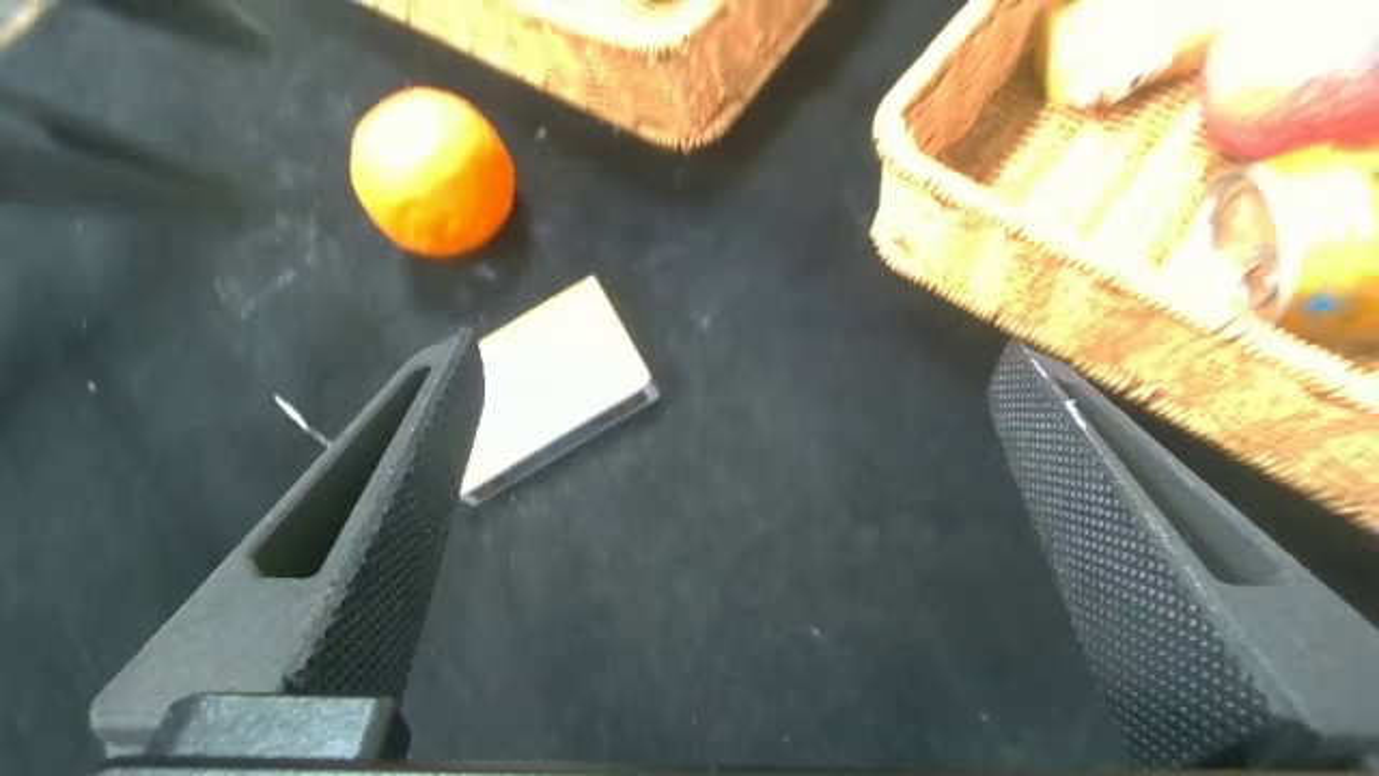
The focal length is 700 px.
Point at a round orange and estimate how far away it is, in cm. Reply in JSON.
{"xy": [434, 175], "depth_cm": 31.0}
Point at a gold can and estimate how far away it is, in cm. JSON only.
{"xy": [1289, 205], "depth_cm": 20.7}
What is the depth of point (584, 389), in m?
0.300
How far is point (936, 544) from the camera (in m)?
0.259
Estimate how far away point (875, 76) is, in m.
0.345
